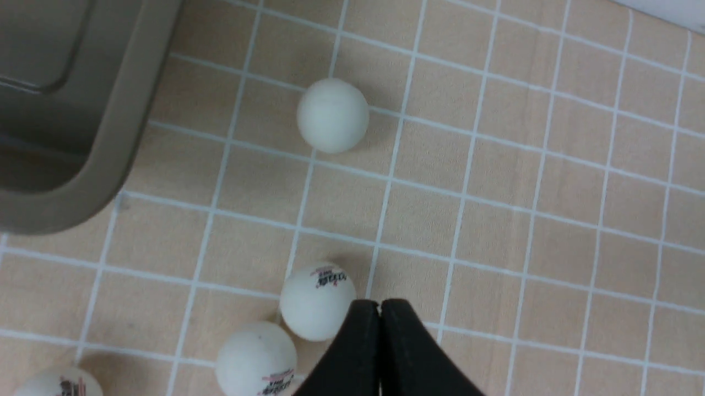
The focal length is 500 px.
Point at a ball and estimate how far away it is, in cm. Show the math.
Position in the image: (334, 109)
Endpoints: (316, 148), (349, 84)
Apparent size = √((349 − 316)² + (148 − 84)²) = 72 px
Actual size ≈ 3.8 cm
Distance = focal length × actual size ÷ apparent size = 500 × 3.8 ÷ 72 = 26.4 cm
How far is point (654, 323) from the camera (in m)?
0.333
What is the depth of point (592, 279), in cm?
32.5
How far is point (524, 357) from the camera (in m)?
0.310
